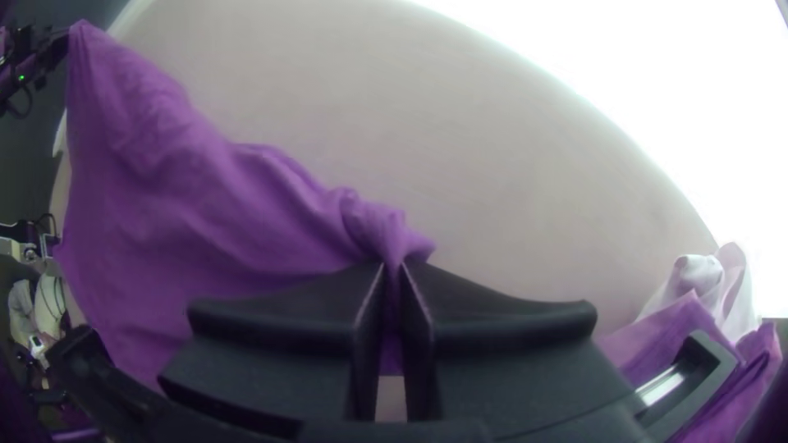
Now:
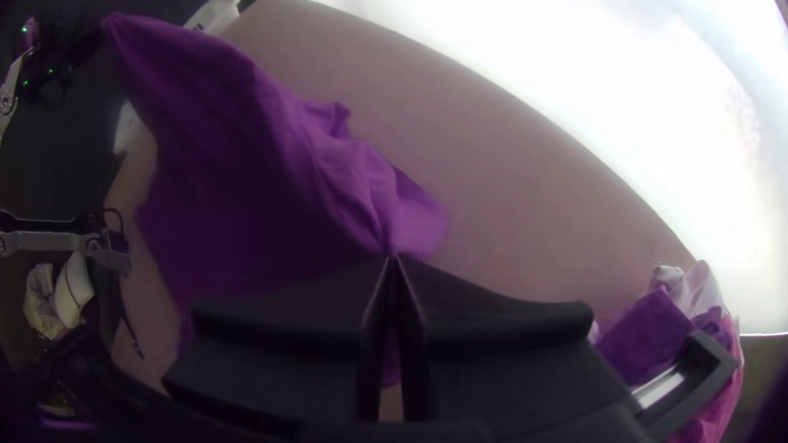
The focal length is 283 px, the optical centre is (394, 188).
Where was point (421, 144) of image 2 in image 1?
[299, 86]
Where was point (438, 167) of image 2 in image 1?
[319, 114]
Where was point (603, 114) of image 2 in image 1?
[574, 33]
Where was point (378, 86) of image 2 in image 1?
[262, 26]
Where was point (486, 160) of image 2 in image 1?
[390, 96]
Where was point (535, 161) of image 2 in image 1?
[470, 92]
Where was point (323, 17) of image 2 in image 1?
out of view
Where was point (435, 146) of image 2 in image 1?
[317, 85]
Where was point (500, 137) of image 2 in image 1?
[413, 62]
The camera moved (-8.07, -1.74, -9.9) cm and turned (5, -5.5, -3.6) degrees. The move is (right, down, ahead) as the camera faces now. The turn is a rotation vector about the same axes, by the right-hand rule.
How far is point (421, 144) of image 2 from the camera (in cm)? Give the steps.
In image 1: (299, 86)
Lens distortion: too large to triangulate
Depth ≈ 31.7 cm
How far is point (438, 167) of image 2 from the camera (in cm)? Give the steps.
In image 1: (319, 114)
Lens distortion: small
Without the rotation = (319, 114) rotated by (-5, 5.5, 3.6) degrees = (352, 138)
Disparity in x = 352 − 438 = -86 px
Pixels from centre = 352 − 394 = -42 px
Depth = (focal length × move right − pixels from centre × move ahead) / disparity = (283 × (-8.07) − (-42) × (-9.9)) / (-86) = (-2283.81 − 415.8) / (-86) = -2699.61 / (-86) = 31.4 cm
